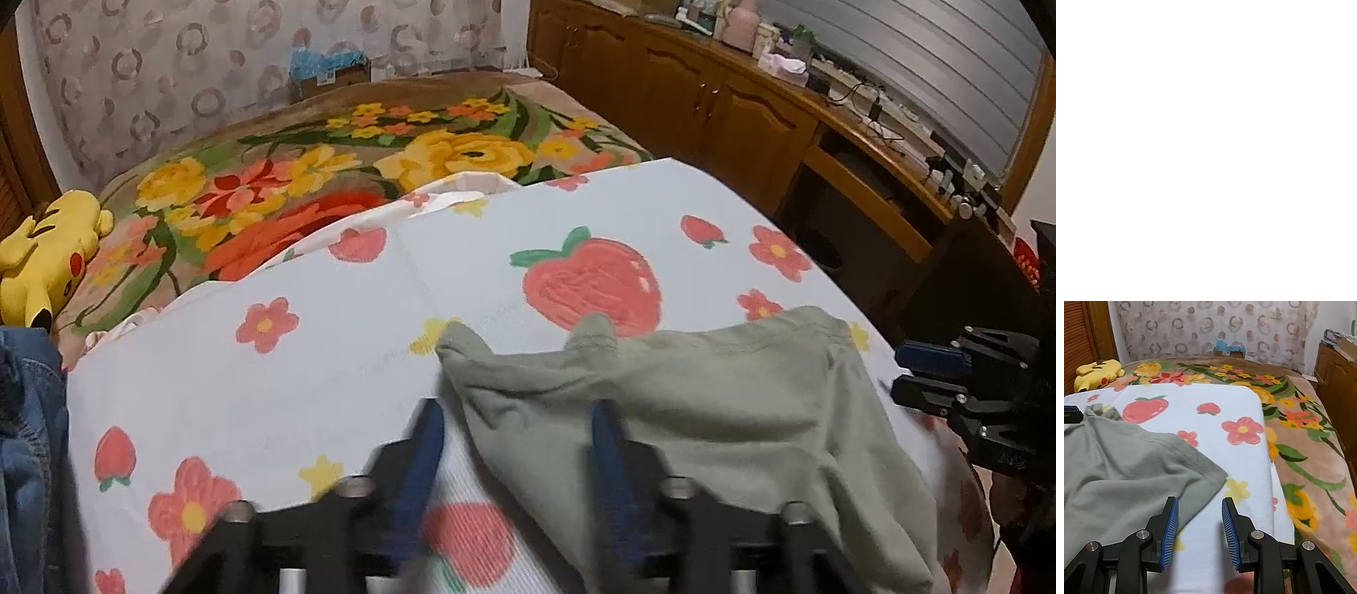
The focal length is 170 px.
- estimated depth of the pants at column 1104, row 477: 0.16 m
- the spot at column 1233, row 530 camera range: 0.09 m
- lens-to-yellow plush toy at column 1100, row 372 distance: 0.90 m
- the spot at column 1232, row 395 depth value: 0.30 m
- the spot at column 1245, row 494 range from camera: 0.16 m
